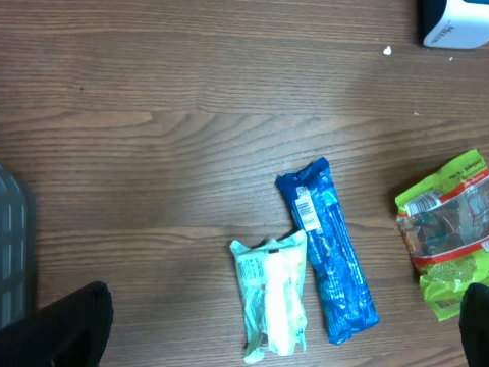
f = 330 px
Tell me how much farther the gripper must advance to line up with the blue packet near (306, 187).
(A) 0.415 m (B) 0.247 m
(B) 0.247 m
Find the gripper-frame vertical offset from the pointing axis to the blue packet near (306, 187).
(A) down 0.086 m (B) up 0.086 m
(A) down 0.086 m
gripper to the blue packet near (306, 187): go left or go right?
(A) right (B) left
(A) right
